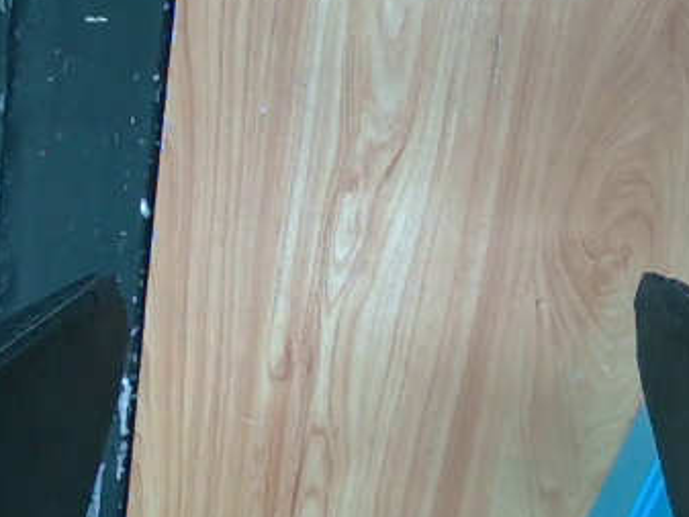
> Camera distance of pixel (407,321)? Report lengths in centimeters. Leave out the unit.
31.2
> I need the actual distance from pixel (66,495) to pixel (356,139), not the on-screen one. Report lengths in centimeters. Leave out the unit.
19.8
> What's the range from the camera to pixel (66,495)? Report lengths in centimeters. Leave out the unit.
12.6
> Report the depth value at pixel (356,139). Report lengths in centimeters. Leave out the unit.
30.4
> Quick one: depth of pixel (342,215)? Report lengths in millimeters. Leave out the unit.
311
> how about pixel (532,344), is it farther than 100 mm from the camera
yes
